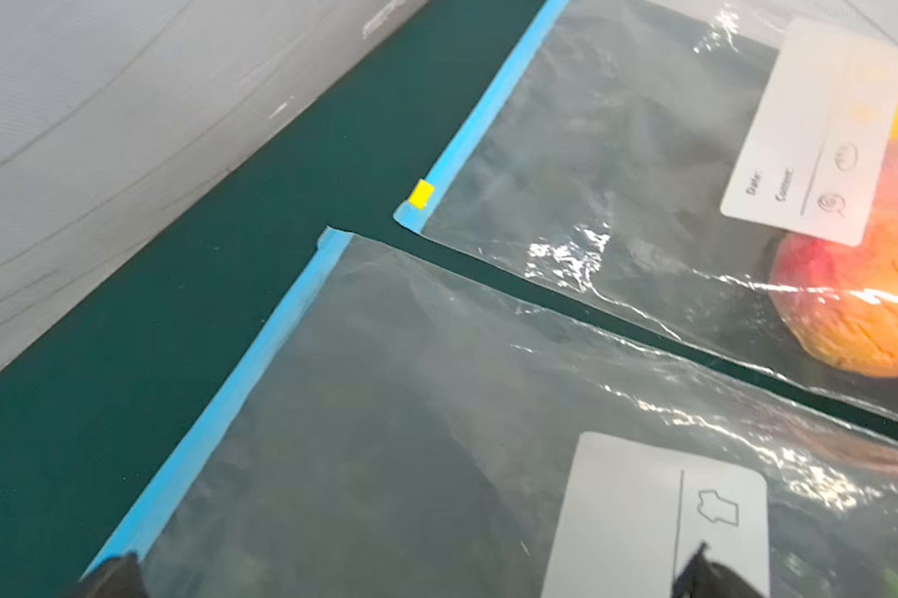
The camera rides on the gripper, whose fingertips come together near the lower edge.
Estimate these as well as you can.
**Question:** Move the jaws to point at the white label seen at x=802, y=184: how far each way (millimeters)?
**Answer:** 163 millimeters right; 14 millimeters up

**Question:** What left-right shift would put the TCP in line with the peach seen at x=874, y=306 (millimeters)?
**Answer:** 176 millimeters right

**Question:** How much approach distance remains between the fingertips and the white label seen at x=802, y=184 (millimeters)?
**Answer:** 167 millimeters

